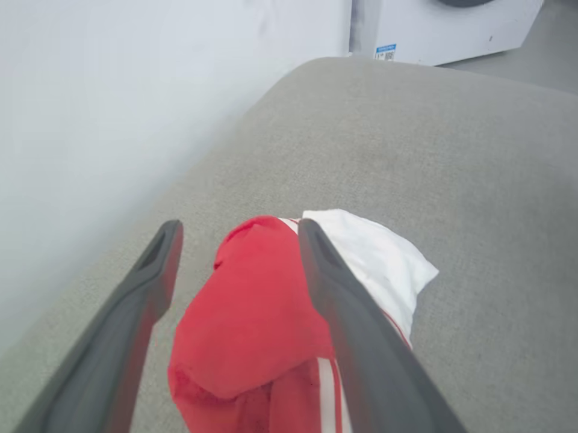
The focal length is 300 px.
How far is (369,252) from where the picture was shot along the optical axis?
272mm

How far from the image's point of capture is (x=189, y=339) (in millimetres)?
188

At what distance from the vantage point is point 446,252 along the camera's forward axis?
0.983ft

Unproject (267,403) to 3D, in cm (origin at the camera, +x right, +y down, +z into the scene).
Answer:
(-1.4, 11.9, 18.7)

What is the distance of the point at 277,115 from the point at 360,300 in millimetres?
450

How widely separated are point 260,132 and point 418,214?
256mm

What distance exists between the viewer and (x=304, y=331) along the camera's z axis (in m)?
0.17

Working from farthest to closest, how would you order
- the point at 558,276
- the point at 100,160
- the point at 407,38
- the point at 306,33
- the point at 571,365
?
the point at 407,38
the point at 306,33
the point at 100,160
the point at 558,276
the point at 571,365

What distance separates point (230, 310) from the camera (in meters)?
0.19

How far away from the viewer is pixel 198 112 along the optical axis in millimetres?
590

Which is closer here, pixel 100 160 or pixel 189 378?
pixel 189 378

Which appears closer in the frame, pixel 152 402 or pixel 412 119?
pixel 152 402

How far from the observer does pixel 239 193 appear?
36.5 cm

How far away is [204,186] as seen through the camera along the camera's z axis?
1.264ft

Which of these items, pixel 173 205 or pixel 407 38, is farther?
pixel 407 38

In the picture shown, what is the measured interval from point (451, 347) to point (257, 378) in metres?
0.17

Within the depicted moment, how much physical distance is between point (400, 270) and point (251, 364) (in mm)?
155

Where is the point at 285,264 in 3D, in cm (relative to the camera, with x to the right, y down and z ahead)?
(-0.3, 3.6, 22.0)

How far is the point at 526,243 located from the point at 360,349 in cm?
32.7

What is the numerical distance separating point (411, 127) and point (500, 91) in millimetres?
165

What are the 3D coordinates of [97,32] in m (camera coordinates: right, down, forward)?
(-0.266, -0.259, 0.368)

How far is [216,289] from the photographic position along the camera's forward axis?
0.700ft

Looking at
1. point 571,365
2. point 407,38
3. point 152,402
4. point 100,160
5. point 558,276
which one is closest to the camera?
point 152,402
